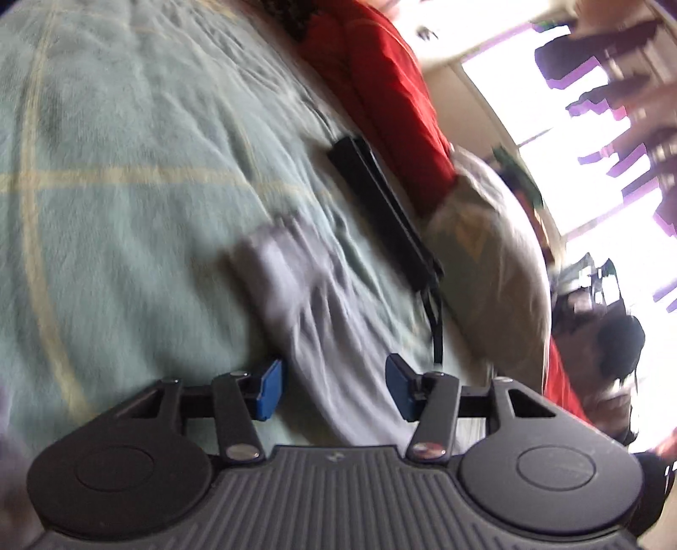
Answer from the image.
> Find the depth of pixel (282, 485). Give it in millimetres. Just the number.
49
> Find the depth of pixel (531, 203). Give it in millimetres. Just the number.
1417
> Find the depth of pixel (134, 64). Give it in millimetres. Just the number.
135
> Find the depth of pixel (514, 119). Give it in millimetres. Just the number.
1808
> Find the depth of pixel (271, 514). Give it in millimetres. Just the number.
43
